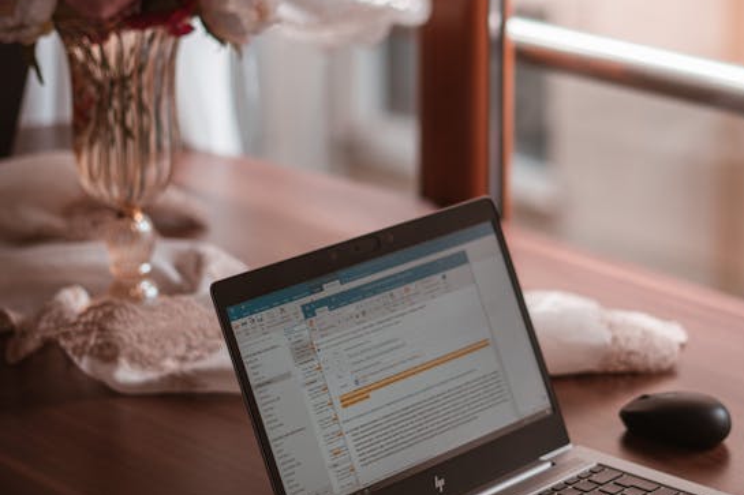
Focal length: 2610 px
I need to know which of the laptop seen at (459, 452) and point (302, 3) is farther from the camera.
point (302, 3)
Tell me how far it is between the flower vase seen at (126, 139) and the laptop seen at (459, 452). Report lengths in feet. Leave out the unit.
1.6
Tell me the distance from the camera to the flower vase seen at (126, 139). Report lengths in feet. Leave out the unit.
7.0
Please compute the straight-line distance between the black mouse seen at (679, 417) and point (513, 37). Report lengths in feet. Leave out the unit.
2.4
